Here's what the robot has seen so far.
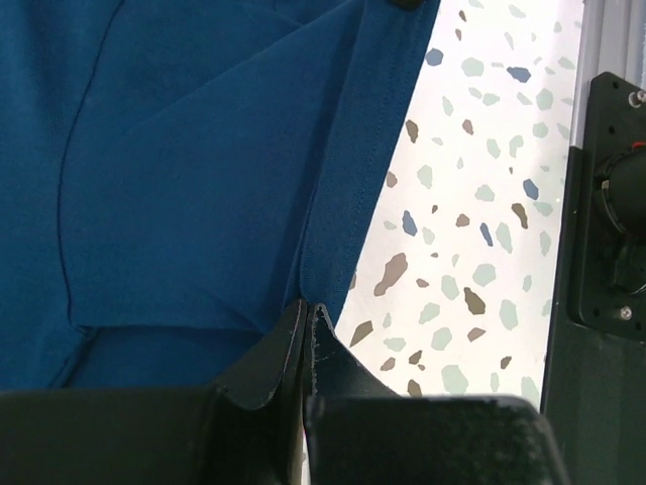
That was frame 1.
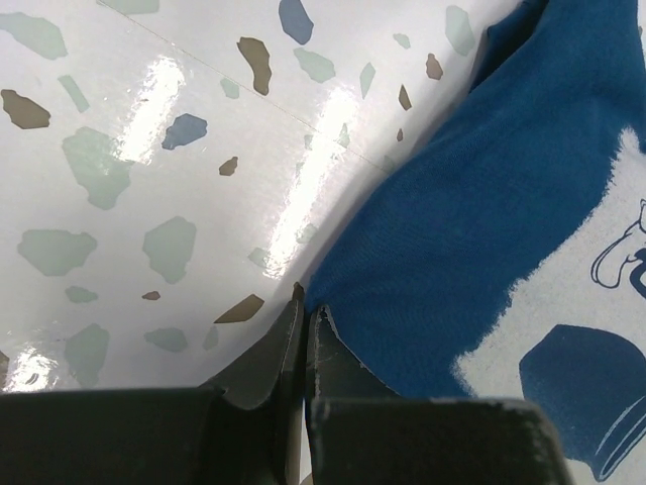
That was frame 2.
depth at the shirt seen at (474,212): 16.0 cm.
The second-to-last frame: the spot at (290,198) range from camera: 18.4 cm.
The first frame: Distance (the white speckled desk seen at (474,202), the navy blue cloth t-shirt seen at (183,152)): 18.3 cm.
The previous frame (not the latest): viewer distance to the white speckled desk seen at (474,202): 26.1 cm.
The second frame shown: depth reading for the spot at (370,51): 15.3 cm.
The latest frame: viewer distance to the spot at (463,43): 17.2 cm.
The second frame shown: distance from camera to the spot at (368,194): 16.1 cm.
